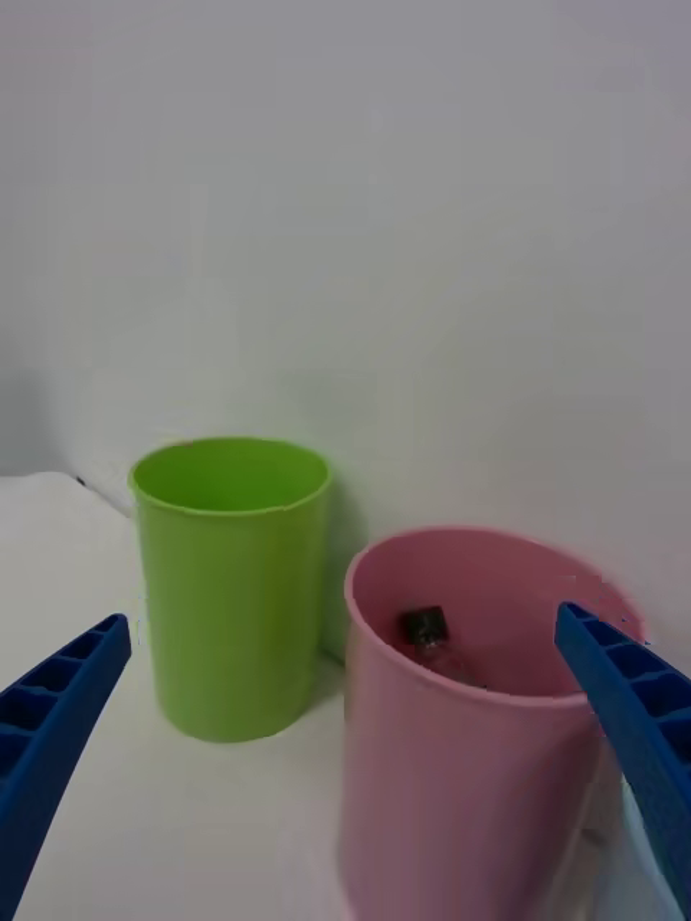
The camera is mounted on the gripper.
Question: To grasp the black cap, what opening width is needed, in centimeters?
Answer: Roughly 3.2 cm

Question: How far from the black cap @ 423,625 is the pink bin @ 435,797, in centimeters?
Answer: Roughly 11.8 cm

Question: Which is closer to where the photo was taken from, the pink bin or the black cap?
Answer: The pink bin

